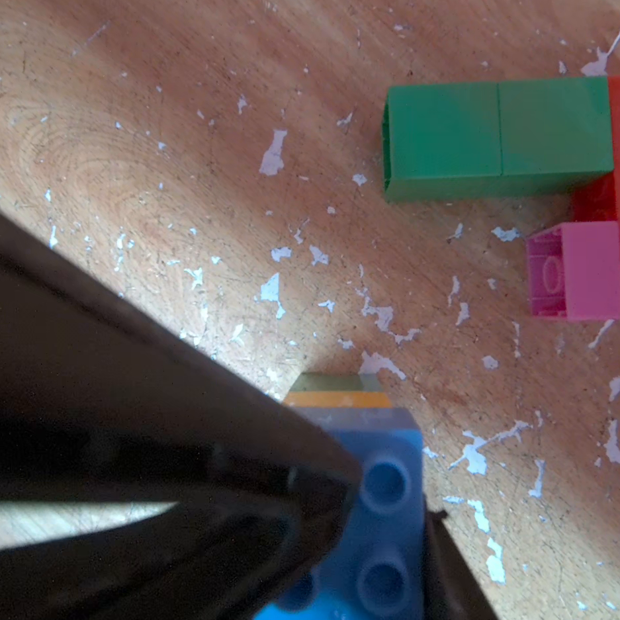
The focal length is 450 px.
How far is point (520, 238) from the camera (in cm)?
18.1
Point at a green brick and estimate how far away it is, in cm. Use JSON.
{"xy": [479, 140], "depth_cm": 15.2}
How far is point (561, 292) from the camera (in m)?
0.160
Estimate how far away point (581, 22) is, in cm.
18.6
